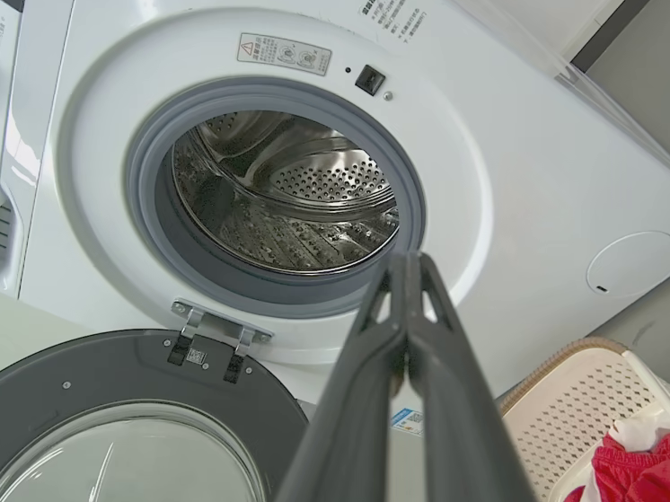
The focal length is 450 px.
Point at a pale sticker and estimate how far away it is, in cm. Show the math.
Pixel: (272, 50)
Edges: (238, 45), (329, 61)
Apparent size = sqrt((329 - 238)^2 + (61 - 45)^2) = 92 px
True size ≈ 8.2 cm
Distance from the camera = focal length * true size / apparent size = 450 * 8.2 / 92 = 40.1 cm
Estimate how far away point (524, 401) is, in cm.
55.0
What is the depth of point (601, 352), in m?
0.492
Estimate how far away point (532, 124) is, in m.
0.430
